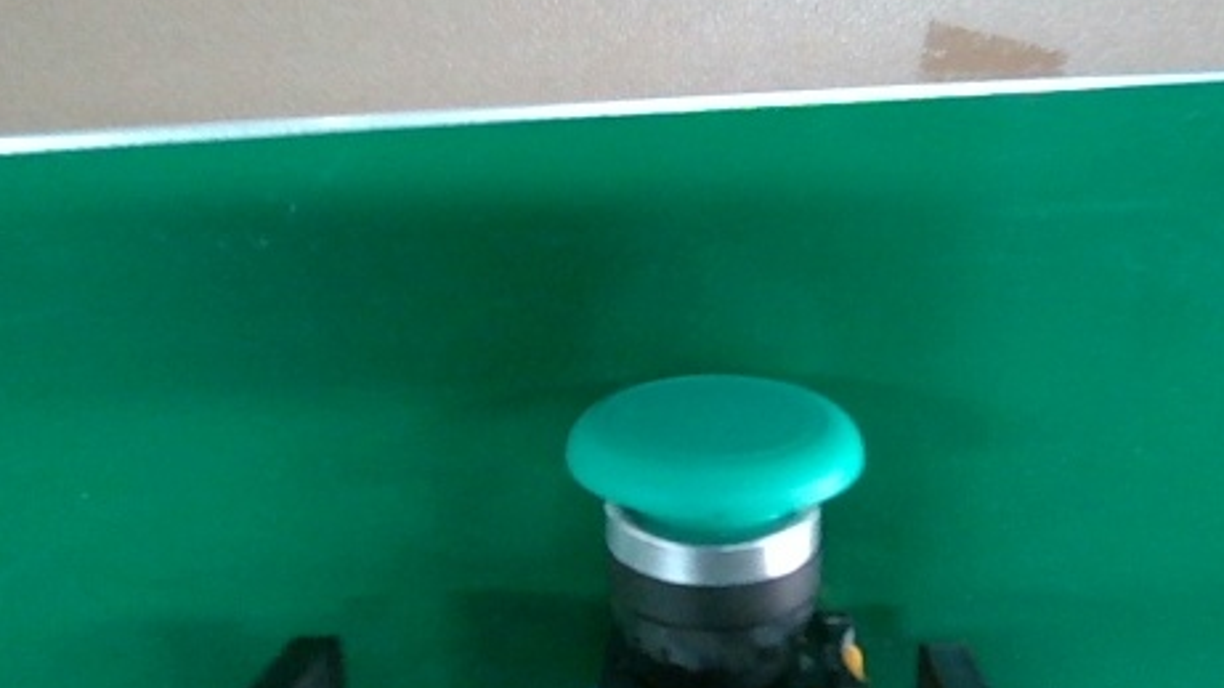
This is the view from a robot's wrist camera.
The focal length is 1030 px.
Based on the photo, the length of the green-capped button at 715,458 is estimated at 4.0 cm.
